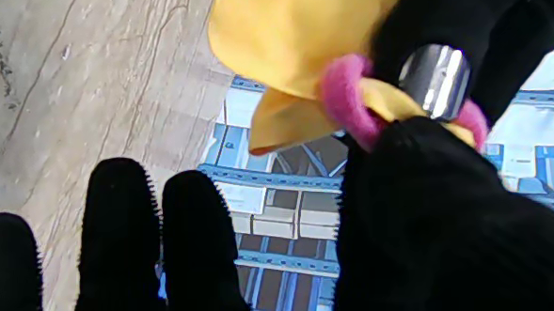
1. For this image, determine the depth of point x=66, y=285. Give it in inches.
12.3 inches
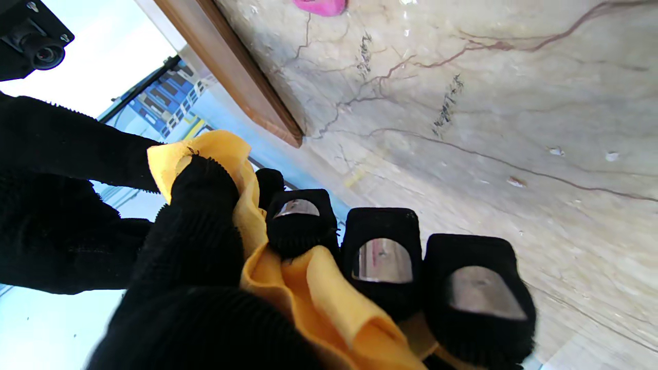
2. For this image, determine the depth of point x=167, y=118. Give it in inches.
34.4 inches
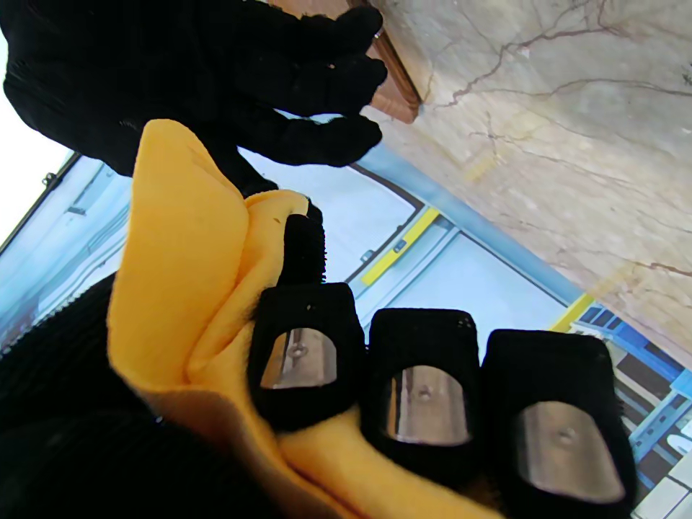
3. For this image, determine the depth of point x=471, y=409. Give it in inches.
2.4 inches
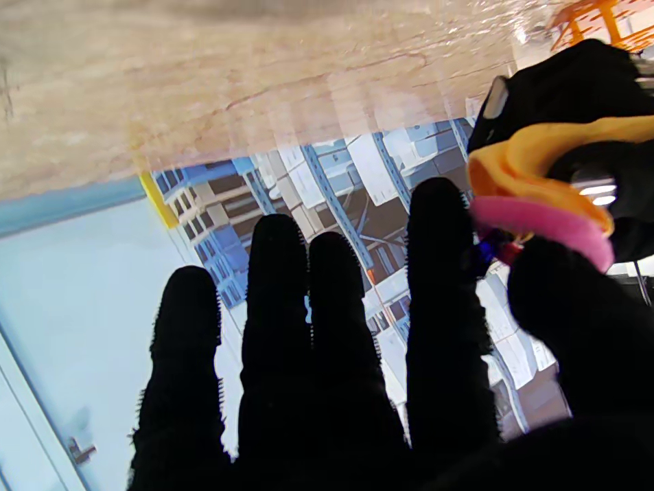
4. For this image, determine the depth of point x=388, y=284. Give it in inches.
22.1 inches
